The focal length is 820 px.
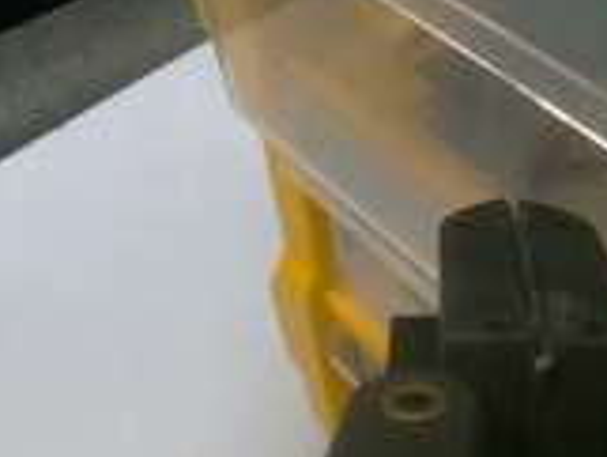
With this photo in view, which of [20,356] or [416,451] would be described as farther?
[20,356]

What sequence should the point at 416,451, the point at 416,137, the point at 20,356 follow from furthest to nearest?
1. the point at 20,356
2. the point at 416,137
3. the point at 416,451

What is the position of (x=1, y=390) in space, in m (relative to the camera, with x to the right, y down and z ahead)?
(-0.132, 0.072, 0.387)

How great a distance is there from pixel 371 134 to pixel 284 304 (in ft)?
0.37

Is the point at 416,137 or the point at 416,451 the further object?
the point at 416,137

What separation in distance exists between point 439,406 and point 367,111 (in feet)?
0.34

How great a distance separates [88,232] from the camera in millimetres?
436

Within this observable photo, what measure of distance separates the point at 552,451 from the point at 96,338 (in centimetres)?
34.1

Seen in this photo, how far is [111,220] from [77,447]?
0.12 m

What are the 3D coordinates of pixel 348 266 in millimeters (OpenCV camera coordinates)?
(14, 11, 231)

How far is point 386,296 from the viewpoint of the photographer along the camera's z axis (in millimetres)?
223

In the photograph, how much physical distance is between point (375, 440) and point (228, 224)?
0.36 m

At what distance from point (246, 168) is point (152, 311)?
3.74 inches

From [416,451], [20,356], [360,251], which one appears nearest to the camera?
[416,451]

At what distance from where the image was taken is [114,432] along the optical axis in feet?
1.21

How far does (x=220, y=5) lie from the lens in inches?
7.13

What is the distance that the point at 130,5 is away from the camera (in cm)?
156.1

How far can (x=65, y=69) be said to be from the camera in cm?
150.1

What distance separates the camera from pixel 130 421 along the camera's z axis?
37.0 cm

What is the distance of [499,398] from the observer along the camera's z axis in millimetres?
80

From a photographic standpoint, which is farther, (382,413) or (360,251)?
(360,251)

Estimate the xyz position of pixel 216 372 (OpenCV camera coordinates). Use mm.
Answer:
(-37, 65, 378)

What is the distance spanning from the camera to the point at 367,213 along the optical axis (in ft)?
0.59
